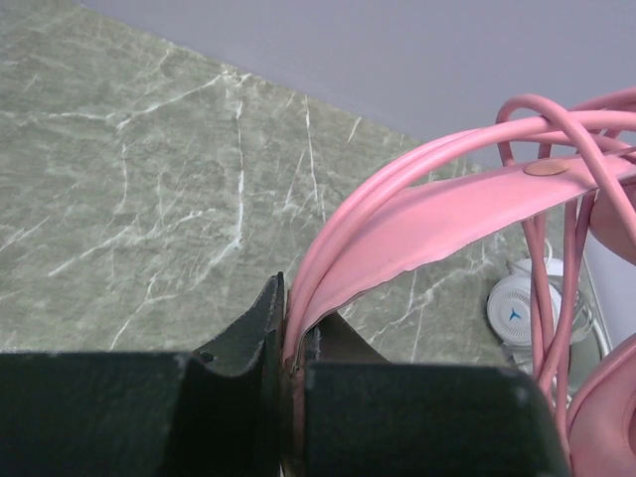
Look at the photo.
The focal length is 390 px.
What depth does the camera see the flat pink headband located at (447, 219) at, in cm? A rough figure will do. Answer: Its depth is about 10 cm.
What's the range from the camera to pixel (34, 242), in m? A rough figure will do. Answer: Depth: 0.35 m.
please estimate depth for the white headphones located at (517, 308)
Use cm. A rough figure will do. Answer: Looks like 49 cm.
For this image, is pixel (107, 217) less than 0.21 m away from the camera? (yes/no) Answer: No.
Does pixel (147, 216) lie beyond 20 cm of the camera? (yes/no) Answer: Yes.
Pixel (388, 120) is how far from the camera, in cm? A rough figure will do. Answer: It's 62 cm away.
